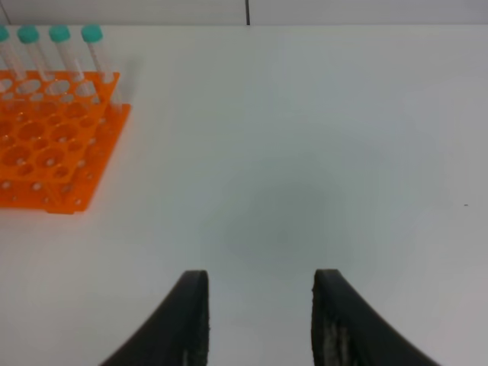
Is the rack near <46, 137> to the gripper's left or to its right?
left
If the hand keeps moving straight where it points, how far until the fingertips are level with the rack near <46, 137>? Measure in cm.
approx. 34.1cm
